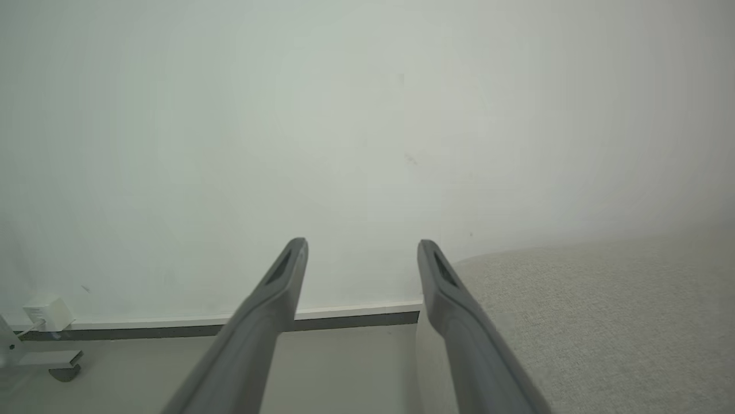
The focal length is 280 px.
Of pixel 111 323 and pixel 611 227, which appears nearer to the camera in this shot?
pixel 611 227

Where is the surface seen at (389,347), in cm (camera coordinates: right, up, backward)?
(6.8, -30.0, -70.6)

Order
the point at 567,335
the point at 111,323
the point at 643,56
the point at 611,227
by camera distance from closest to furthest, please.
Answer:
the point at 567,335 < the point at 643,56 < the point at 611,227 < the point at 111,323

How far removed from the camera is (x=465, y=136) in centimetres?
55.4

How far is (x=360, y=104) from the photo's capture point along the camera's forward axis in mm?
537

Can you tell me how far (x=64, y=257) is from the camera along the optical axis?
2.307 feet

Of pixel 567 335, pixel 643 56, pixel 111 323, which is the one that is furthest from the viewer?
pixel 111 323

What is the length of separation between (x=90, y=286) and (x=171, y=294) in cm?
23.0

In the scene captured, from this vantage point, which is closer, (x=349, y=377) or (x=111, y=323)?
(x=349, y=377)

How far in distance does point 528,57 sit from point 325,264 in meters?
0.60

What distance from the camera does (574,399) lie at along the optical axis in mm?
206

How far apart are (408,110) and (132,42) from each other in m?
0.53

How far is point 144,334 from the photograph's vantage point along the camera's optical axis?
80.3 centimetres

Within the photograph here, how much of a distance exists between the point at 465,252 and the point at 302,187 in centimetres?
40.9

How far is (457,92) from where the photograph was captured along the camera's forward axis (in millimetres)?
521

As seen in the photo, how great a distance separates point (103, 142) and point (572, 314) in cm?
86.5

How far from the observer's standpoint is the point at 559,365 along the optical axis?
0.23 m

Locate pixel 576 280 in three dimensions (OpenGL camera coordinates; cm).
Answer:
(24.4, -5.9, -30.9)

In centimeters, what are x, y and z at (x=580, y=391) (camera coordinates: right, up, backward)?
(17.1, -12.8, -20.8)

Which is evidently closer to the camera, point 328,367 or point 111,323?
point 328,367

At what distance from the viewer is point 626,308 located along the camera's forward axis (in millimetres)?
257

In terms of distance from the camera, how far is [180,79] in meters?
0.53

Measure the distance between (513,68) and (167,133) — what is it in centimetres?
69.0
